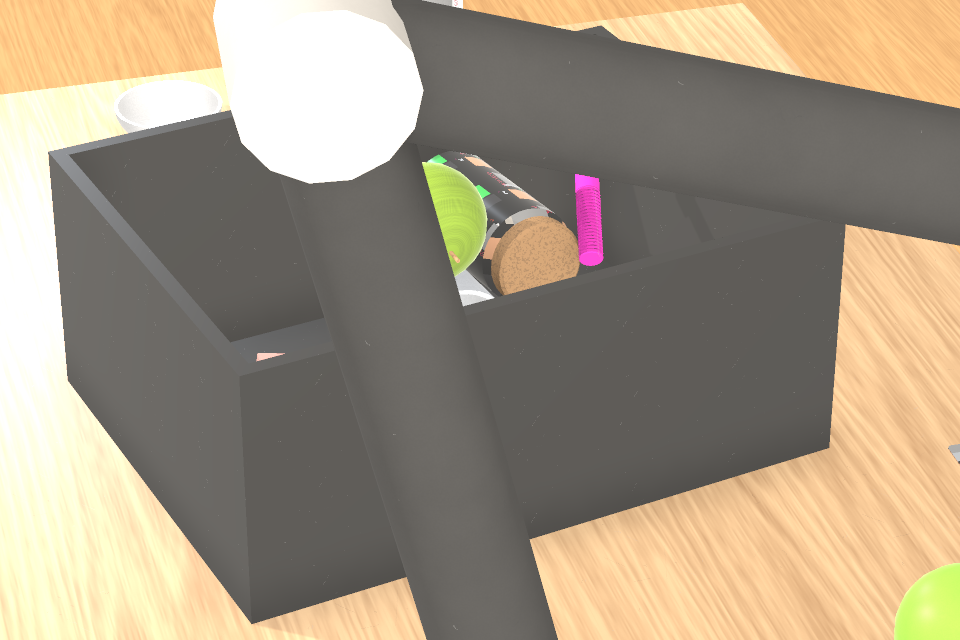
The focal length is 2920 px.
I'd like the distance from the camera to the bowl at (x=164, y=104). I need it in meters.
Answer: 2.25
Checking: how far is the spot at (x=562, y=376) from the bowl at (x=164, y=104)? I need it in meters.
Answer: 0.63
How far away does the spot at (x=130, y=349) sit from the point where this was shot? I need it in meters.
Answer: 1.78
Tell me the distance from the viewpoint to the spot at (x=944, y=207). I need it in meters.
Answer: 1.17
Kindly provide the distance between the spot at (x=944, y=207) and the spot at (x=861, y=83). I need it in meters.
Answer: 2.74
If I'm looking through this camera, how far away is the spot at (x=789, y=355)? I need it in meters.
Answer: 1.80
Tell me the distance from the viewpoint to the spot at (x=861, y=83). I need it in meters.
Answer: 3.88
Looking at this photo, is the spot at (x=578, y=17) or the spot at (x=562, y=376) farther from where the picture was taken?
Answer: spot at (x=578, y=17)
